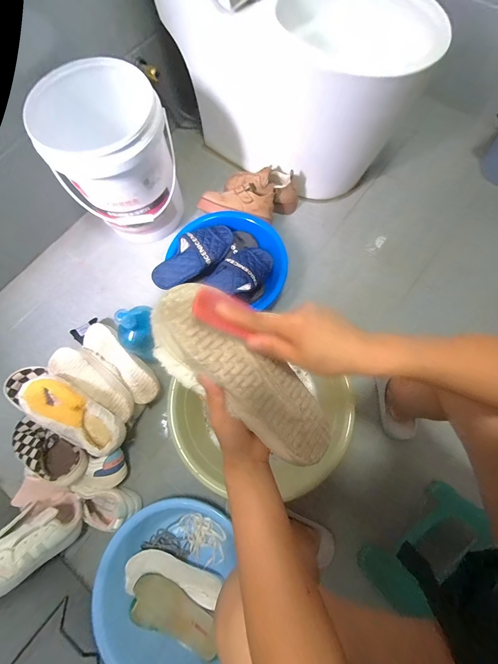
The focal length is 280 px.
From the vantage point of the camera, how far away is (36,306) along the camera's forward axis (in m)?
0.88

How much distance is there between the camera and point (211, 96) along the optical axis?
2.718 feet

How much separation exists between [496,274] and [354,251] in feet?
1.39

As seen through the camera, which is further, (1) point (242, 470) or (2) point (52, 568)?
(2) point (52, 568)

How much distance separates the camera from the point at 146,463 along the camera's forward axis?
28.88 inches

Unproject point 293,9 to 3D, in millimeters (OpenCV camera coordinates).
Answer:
(112, -820, 715)

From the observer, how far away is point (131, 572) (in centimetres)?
63.2

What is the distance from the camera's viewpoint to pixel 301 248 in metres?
0.90

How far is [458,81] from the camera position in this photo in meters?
0.93

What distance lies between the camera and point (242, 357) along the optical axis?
315 mm

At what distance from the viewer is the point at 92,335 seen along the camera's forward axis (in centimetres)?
72.3

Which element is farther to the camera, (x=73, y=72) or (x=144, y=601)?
(x=73, y=72)

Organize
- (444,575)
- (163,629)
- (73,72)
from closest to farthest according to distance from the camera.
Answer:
1. (444,575)
2. (163,629)
3. (73,72)

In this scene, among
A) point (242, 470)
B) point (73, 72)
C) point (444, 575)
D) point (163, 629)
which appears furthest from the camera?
point (73, 72)

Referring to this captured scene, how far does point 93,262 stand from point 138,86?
49.3cm

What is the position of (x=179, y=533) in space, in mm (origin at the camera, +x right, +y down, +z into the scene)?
(-167, 487, 680)

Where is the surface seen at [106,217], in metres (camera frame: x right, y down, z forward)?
(-0.402, -0.323, 0.792)

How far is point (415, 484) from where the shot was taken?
2.220 feet

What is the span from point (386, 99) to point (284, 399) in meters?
0.70

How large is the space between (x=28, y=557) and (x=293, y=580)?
0.57 m

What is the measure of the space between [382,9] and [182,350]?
3.124 feet

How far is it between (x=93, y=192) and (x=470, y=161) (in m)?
1.16
